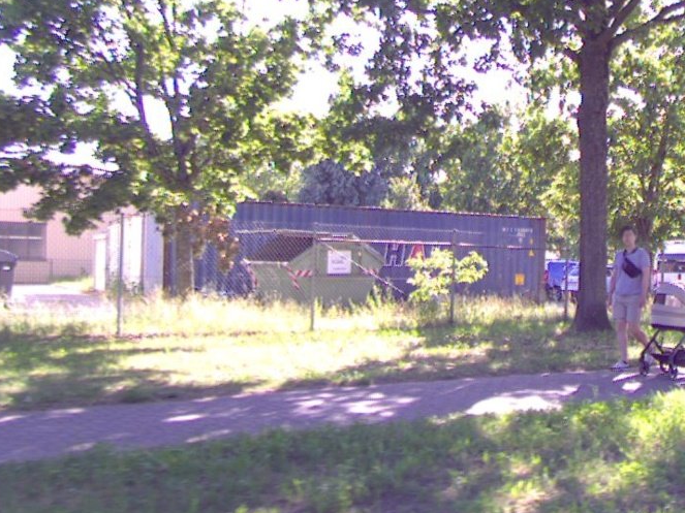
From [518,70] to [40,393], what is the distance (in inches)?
464

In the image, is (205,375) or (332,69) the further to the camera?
(332,69)

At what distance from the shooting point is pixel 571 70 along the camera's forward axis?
16.8m

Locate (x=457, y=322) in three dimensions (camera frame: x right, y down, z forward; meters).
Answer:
(2.02, 1.11, 17.82)

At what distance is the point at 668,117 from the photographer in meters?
22.9

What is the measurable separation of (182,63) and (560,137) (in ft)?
37.9

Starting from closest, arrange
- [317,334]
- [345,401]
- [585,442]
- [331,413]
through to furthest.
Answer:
[585,442] → [331,413] → [345,401] → [317,334]

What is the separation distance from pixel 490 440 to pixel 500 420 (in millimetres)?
826

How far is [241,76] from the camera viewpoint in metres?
20.0

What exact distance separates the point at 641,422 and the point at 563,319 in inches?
352

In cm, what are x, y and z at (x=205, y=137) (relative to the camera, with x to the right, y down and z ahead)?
(-215, -183, 1688)

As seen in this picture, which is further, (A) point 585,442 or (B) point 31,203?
(B) point 31,203

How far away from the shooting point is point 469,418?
8155mm

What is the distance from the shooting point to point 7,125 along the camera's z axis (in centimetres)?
1647

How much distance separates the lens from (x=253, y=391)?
994 centimetres

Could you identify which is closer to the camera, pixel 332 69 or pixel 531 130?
pixel 332 69

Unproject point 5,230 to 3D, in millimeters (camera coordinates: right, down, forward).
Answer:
(-18029, -1326, 58505)

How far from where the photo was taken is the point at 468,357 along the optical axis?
13.1 meters

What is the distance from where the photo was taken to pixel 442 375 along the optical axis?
11.5 meters

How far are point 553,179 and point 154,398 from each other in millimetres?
17660

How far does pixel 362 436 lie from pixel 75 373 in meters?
4.51

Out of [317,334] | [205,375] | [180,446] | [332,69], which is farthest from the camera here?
[332,69]

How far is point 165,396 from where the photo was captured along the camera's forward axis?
31.6 ft
